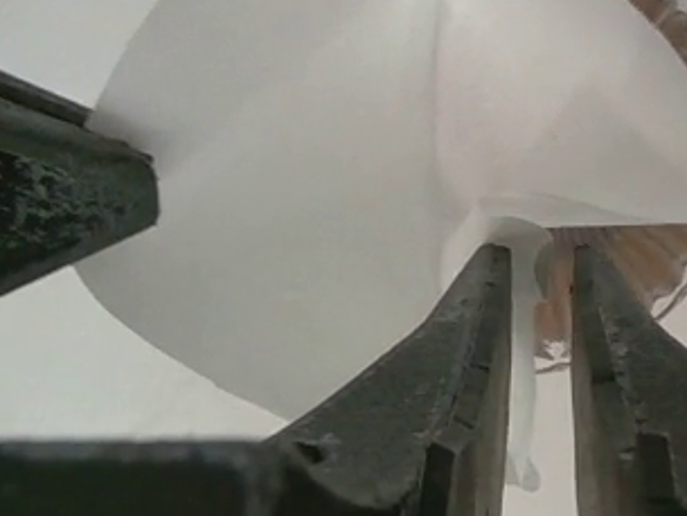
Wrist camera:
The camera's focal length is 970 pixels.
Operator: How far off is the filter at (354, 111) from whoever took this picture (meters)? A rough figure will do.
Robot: Approximately 0.15 m.
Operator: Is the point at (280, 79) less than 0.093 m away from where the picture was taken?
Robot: No.
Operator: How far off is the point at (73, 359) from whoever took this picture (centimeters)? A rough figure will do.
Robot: Roughly 43 cm.
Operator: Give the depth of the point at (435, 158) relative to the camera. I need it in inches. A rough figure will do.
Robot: About 6 in.
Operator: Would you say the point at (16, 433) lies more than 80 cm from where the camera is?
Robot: No.
